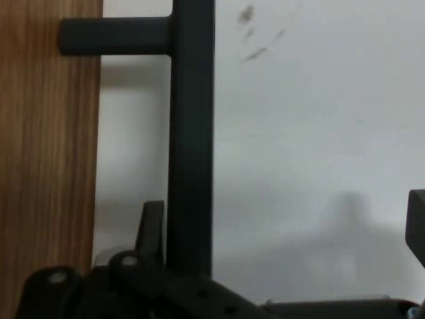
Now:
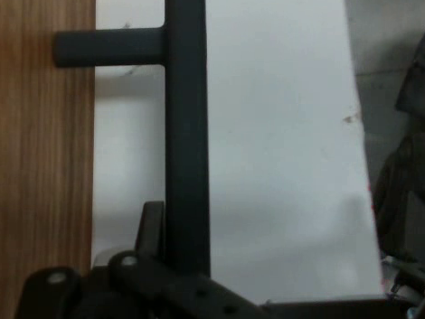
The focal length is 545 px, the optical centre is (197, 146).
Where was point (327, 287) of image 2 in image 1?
out of view
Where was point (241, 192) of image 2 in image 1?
[375, 187]
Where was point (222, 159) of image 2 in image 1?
[353, 152]
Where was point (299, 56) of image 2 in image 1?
out of view
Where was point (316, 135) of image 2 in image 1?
out of view
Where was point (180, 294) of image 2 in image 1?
on the gripper
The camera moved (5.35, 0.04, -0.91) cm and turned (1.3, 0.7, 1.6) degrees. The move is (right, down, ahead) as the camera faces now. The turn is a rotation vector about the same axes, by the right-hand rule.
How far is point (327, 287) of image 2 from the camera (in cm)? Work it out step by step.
Same point in image 1: out of view, so can't triangulate
Depth ≈ 23.0 cm
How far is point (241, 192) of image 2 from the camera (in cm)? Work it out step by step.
Same point in image 1: (375, 187)
Lens distortion: small
Corrected for the turn = (375, 187) rotated by (-1.3, -0.7, -1.6) degrees = (369, 194)
Disparity in x = 369 − 241 = 128 px
Pixels from centre = 369 − 197 = 172 px
Depth = (focal length × move right − pixels from centre × move ahead) ÷ disparity = (545 × 5.35 − 172 × (-0.91)) ÷ 128 = (2915.75 − (-156.52)) ÷ 128 = 3072.27 ÷ 128 = 24.0 cm
